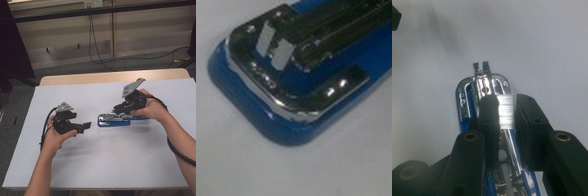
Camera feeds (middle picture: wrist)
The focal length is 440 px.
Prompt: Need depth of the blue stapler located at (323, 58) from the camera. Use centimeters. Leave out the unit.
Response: 18.1

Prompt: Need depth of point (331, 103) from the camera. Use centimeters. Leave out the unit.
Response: 18.3

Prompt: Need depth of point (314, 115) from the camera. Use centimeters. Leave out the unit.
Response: 17.8

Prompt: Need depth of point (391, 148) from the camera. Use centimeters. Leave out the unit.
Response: 20.0

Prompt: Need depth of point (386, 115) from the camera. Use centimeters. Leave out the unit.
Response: 21.1

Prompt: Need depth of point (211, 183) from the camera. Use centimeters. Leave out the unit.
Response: 16.1

